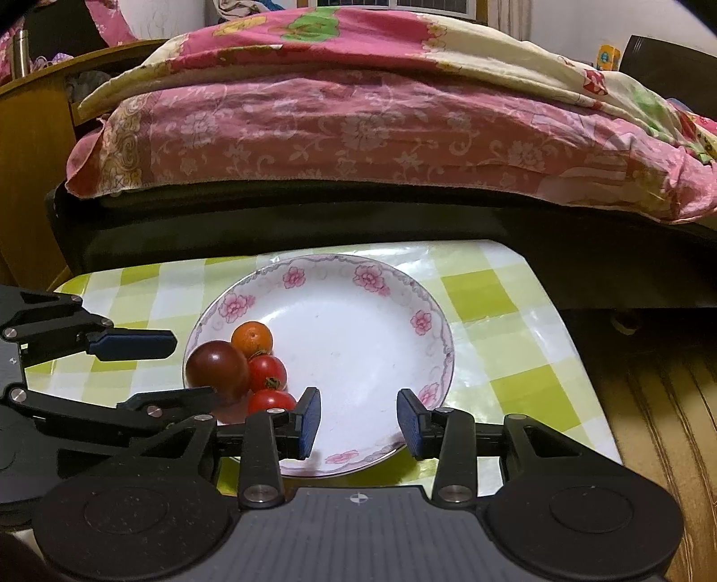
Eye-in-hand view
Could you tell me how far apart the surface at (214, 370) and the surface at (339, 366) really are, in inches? about 3.5 in
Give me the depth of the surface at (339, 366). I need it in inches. about 9.1 in
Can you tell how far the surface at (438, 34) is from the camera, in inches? about 10.6 in
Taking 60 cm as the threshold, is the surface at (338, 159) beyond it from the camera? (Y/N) N
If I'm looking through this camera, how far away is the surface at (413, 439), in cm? about 10.8 cm
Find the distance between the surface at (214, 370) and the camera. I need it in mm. about 177 mm
